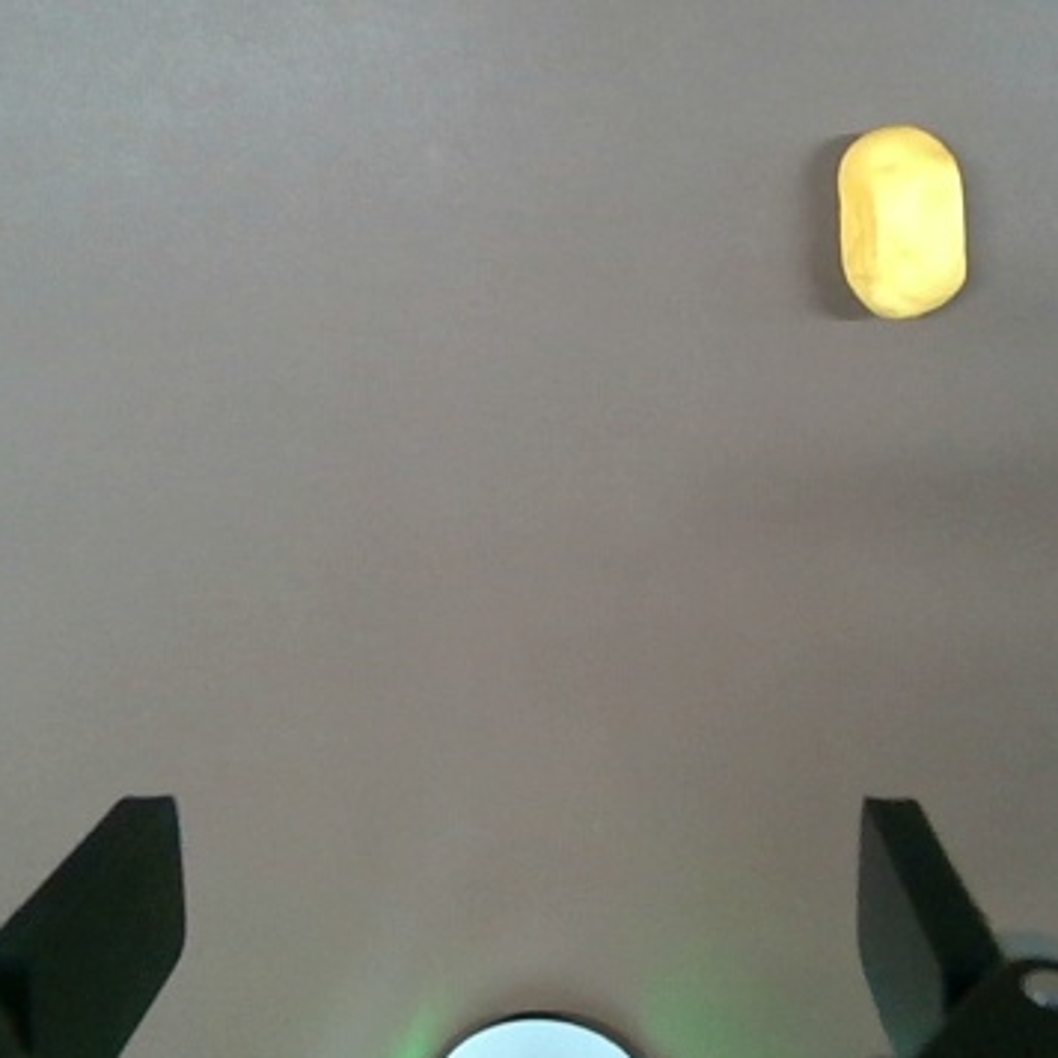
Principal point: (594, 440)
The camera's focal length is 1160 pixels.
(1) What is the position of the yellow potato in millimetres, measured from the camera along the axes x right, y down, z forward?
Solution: 140, -122, 530
